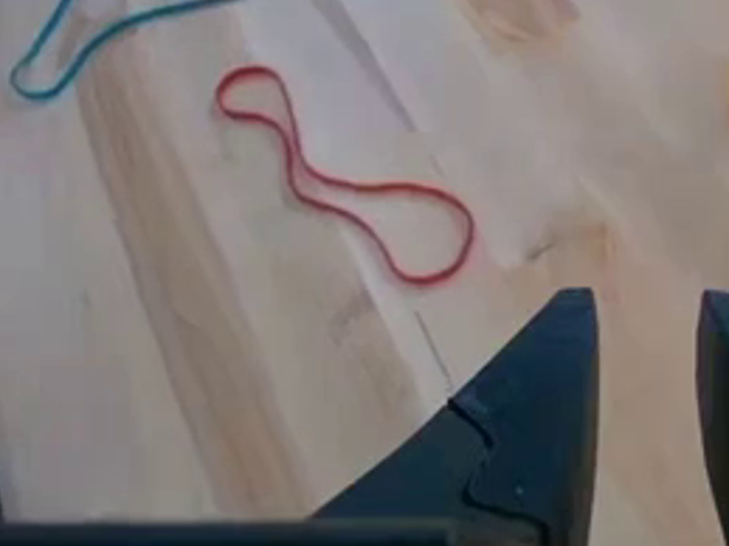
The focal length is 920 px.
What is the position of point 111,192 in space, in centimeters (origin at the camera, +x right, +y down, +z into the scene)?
(-10.1, -3.4, 40.9)

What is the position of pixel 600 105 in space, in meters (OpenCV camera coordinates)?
(0.095, -0.067, 0.357)

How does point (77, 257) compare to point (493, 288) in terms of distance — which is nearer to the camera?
point (493, 288)

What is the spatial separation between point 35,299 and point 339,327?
0.13 m

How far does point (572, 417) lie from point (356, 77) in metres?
0.34

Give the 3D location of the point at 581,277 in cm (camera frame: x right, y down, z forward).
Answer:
(7.8, 0.2, 32.5)

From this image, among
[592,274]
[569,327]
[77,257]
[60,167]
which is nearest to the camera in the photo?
[569,327]

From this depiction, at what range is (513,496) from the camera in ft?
0.20

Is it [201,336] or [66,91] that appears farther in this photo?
[66,91]

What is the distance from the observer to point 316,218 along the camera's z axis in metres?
0.37

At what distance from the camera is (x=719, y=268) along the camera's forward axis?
30.8cm

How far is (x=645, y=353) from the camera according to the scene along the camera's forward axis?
303 millimetres

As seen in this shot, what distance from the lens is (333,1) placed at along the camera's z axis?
429 millimetres

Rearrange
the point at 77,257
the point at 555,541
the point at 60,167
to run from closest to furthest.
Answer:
the point at 555,541 → the point at 77,257 → the point at 60,167

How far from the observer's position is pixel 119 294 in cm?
38.3

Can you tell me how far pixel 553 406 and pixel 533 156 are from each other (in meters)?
0.29

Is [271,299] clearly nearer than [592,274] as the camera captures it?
No

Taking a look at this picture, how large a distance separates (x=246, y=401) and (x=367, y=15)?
18.3 centimetres

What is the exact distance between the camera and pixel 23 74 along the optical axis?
1.517ft

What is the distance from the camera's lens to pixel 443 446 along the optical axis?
0.07 m

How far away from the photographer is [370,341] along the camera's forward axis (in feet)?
1.11

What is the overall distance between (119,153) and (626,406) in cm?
24.4

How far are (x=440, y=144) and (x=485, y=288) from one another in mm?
70
